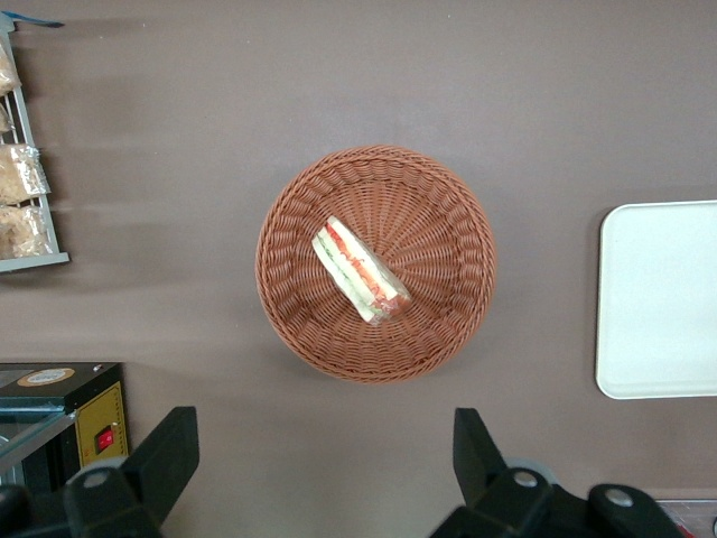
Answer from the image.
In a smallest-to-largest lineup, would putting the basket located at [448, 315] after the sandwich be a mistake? no
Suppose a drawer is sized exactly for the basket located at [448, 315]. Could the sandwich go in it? yes
